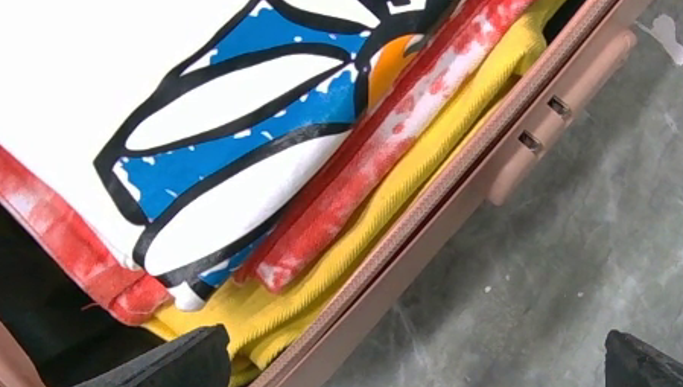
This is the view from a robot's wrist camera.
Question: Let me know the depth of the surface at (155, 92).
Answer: Around 283 mm.

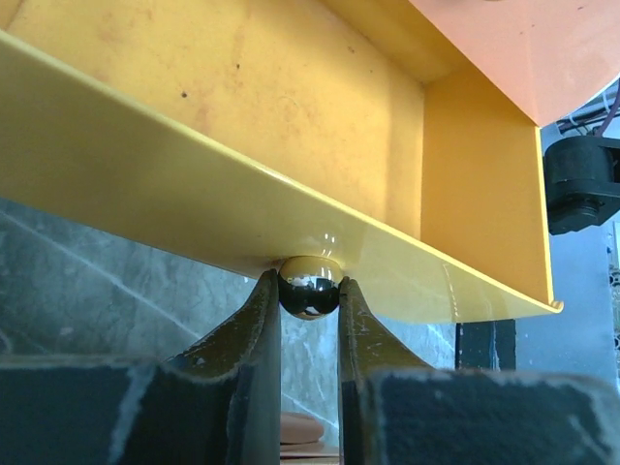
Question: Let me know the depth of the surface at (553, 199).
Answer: Around 387 mm.

